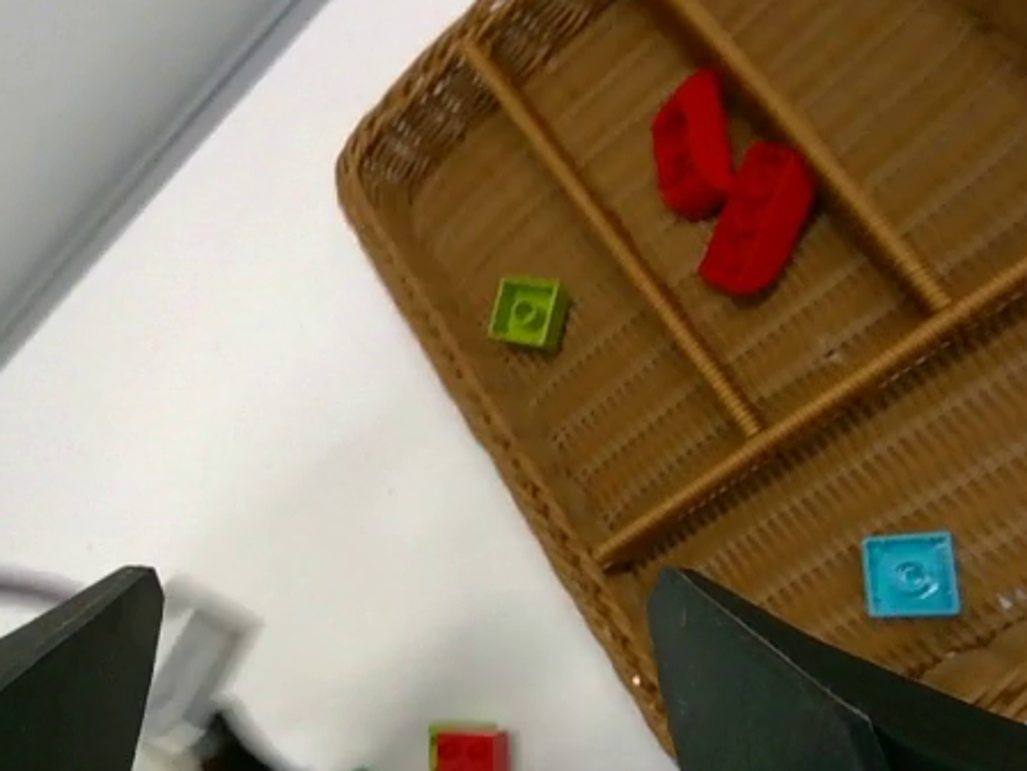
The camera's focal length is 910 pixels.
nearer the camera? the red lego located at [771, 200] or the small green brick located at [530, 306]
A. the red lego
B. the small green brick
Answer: A
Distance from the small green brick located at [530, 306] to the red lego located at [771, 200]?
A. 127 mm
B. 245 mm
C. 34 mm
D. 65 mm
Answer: A
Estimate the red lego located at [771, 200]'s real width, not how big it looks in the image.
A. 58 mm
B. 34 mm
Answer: B
